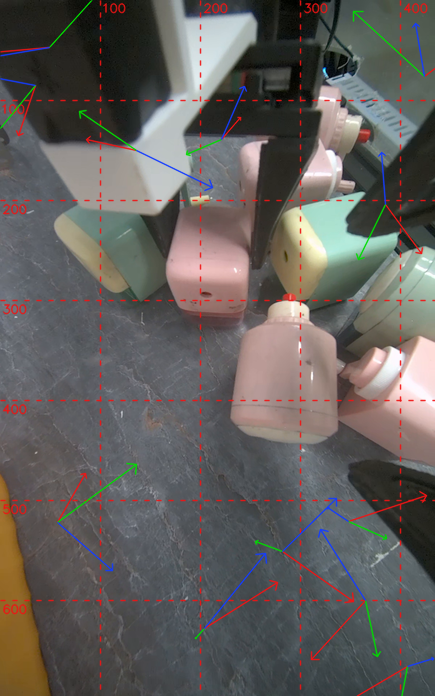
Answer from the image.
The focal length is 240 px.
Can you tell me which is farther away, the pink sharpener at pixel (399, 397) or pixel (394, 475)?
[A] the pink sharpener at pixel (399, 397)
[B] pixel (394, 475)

A

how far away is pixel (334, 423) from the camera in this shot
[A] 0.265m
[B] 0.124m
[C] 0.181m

B

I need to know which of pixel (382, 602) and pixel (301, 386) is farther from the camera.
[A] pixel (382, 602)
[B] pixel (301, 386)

A

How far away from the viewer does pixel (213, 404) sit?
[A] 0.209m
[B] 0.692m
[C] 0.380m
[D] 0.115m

A

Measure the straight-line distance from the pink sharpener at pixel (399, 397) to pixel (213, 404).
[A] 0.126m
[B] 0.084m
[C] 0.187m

A

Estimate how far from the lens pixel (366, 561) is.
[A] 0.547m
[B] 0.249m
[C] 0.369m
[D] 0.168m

D

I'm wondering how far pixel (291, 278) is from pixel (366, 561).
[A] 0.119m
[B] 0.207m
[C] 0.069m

B

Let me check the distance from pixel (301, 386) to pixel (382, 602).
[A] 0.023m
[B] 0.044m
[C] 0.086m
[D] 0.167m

D

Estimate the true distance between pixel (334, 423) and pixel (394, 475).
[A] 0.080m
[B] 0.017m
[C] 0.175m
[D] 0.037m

D

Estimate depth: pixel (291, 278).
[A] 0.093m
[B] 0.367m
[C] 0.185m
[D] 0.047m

C

